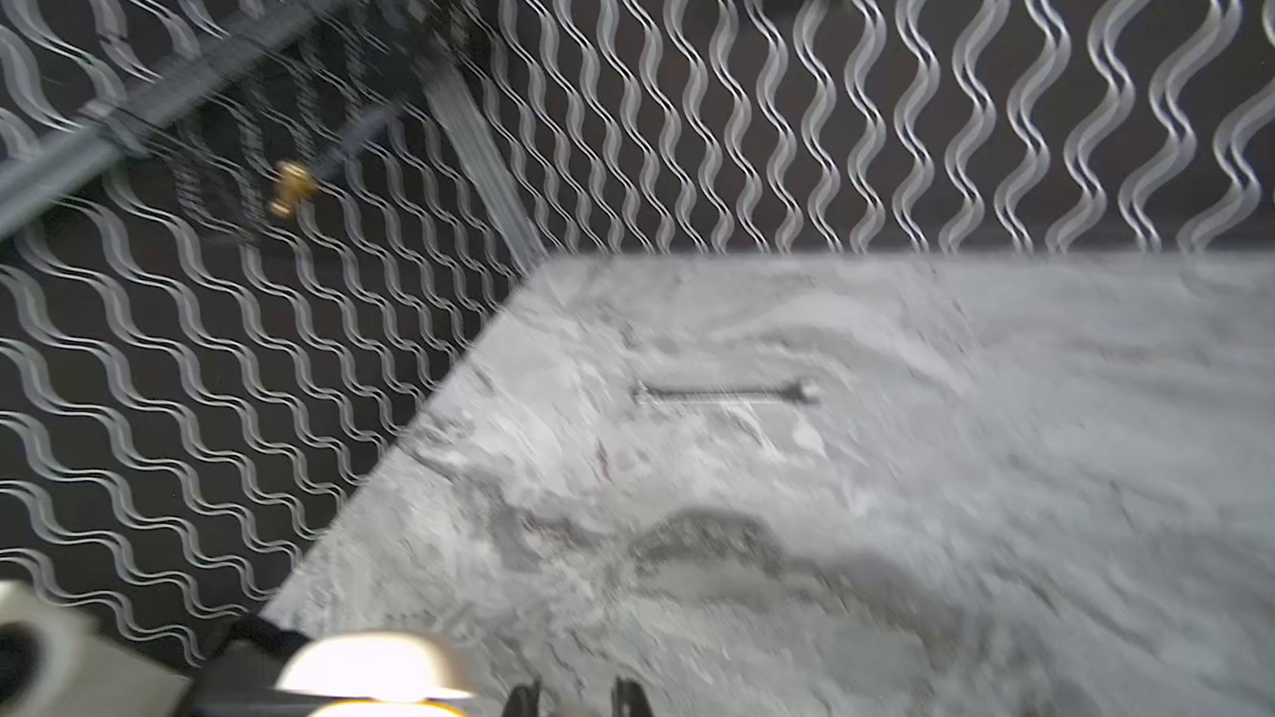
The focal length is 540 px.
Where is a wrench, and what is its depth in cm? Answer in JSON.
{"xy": [802, 393], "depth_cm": 47.7}
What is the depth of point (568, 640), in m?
0.42
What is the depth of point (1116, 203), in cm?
44.6
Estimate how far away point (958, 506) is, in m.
0.37
